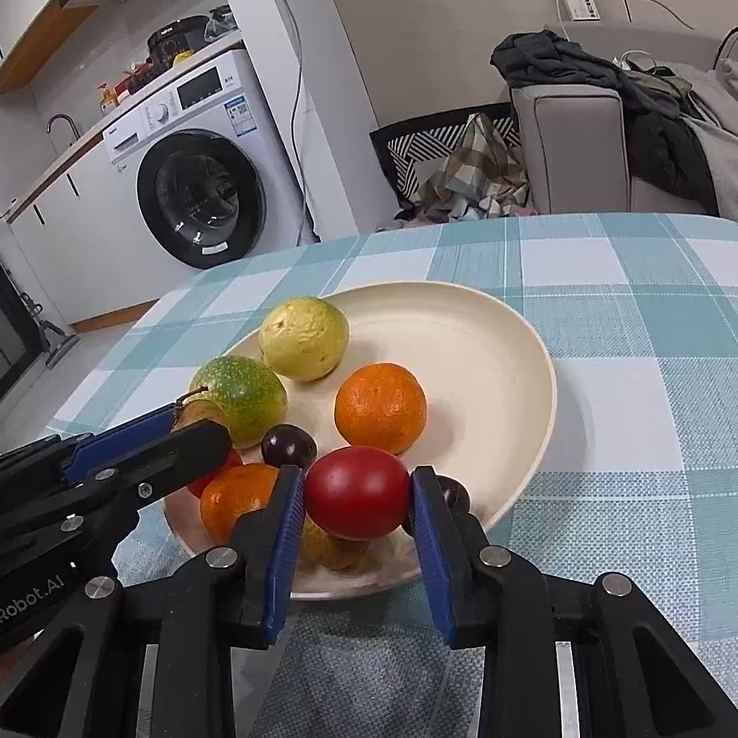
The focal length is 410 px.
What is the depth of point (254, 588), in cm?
7.1
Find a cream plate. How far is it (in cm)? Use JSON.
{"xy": [483, 365], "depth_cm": 20.2}
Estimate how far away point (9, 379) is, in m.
1.65
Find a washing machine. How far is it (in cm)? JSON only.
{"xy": [200, 154], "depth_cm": 99.2}
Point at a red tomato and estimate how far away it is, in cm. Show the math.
Pixel: (356, 492)
Opposite edges: (357, 446), (357, 539)
Size in the image = 539 − 446 = 93 px
Physical size ≈ 2.7 cm
Distance from the camera = focal length × physical size ÷ size in the image = 410 × 2.7 ÷ 93 = 11.9 cm
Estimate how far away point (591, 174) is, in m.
0.64
